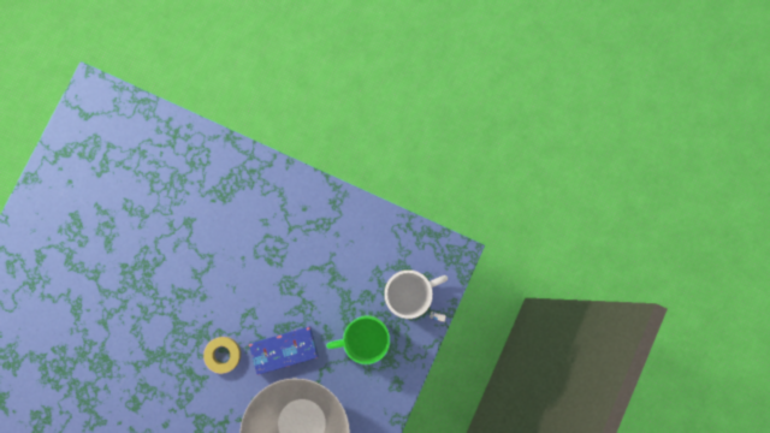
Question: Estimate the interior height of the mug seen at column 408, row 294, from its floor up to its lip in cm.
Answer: 8.2

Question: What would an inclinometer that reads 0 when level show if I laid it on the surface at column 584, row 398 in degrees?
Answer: 90

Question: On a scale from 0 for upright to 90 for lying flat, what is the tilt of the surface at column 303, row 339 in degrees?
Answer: 89

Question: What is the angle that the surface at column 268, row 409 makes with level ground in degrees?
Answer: 56

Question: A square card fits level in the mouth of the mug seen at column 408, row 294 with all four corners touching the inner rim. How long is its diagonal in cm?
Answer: 7.1

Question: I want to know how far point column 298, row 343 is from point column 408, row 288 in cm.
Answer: 21.4

